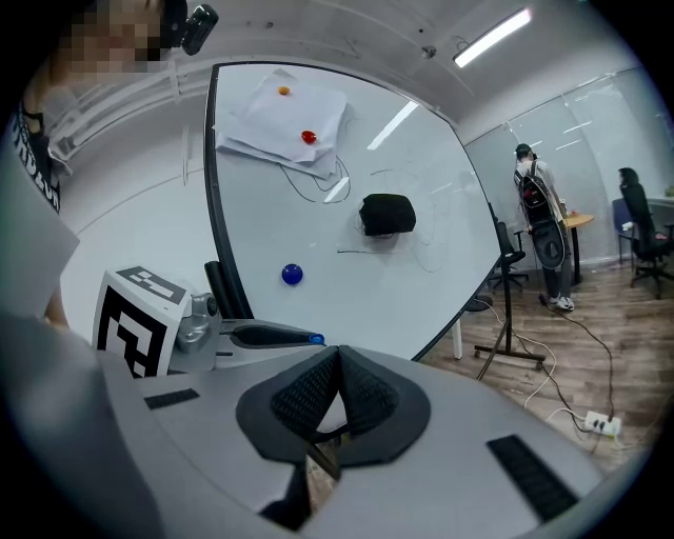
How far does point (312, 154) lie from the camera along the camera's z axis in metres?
0.252

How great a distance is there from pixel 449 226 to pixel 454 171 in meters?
0.335

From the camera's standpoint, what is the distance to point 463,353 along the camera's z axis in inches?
41.69

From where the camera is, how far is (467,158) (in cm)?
65.5

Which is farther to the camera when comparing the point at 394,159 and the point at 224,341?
the point at 394,159

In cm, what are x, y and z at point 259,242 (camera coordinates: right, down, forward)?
(-11.2, -3.7, 21.2)

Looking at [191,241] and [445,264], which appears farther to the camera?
[445,264]

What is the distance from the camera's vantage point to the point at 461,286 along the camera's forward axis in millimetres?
420

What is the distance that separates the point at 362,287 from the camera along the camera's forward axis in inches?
10.74

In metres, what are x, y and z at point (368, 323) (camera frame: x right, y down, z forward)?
(0.054, 0.099, 0.270)

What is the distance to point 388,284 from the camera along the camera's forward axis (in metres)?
0.296

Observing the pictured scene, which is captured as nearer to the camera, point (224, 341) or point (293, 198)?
point (224, 341)

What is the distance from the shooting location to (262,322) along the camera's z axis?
174 millimetres

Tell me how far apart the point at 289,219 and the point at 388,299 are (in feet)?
0.742

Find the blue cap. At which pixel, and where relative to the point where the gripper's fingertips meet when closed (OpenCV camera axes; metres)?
(316, 338), offset (-0.015, 0.019, 0.048)

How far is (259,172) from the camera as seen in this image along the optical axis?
0.219m

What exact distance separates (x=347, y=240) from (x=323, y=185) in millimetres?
107

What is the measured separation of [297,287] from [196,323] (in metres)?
0.143
